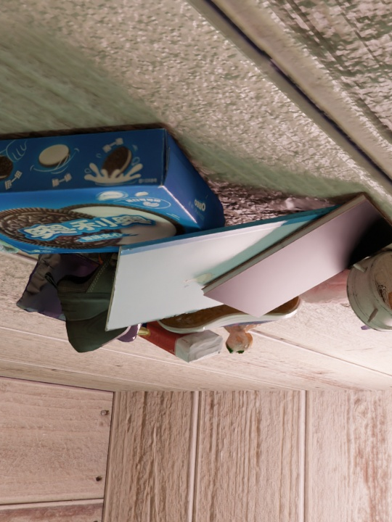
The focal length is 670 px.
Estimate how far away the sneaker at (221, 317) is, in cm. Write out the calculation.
Opposite edges: (159, 324), (299, 306)
Real span across the line of sight ≈ 22.5 cm
Span in pixels = √((299 - 159)² + (324 - 306)²) = 141 px
Distance from the camera = focal length · real span / span in pixels = 670 · 22.5 / 141 = 106.9 cm
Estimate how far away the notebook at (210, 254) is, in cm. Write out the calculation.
Opposite edges: (119, 253), (331, 209)
Real span across the line of sight ≈ 24.0 cm
Span in pixels = √((331 - 119)² + (253 - 209)²) = 217 px
Distance from the camera = focal length · real span / span in pixels = 670 · 24.0 / 217 = 74.1 cm
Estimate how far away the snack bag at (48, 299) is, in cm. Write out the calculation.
Opposite edges: (21, 294), (138, 331)
Real span across the line of sight ≈ 16.6 cm
Span in pixels = √((138 - 21)² + (331 - 294)²) = 123 px
Distance from the camera = focal length · real span / span in pixels = 670 · 16.6 / 123 = 90.4 cm
